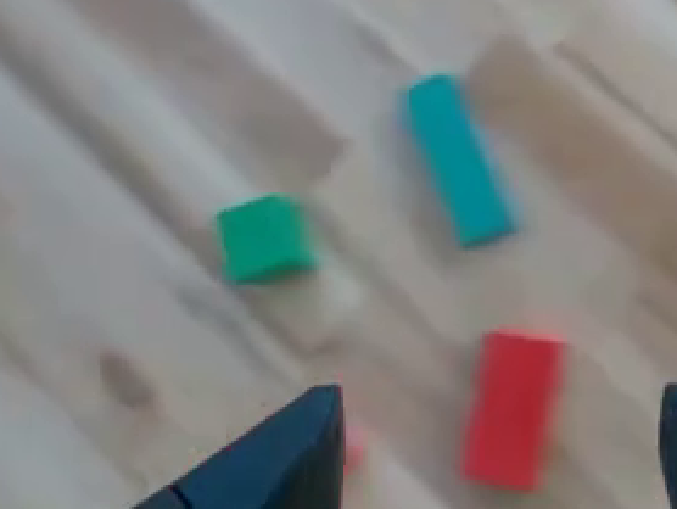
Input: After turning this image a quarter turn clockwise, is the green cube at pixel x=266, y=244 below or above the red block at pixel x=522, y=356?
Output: above
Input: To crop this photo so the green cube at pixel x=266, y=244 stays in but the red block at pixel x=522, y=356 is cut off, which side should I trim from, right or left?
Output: right
